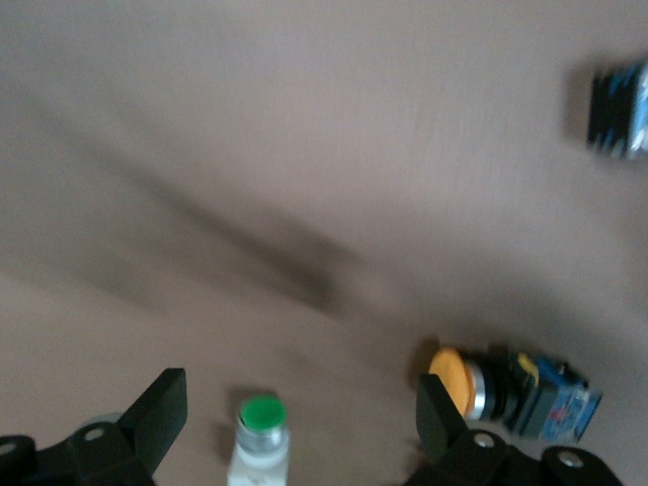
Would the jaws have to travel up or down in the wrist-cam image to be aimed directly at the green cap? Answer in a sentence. Seen from the hand camera, aiming at the green cap calls for a shift down.
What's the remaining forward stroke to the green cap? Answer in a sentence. The forward offset of the green cap from the gripper's fingertips along the gripper's pointing direction is 4.6 centimeters.
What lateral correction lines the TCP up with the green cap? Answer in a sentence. Compared with the fingertips, the green cap sits off to the side by 2.4 centimeters to the left.
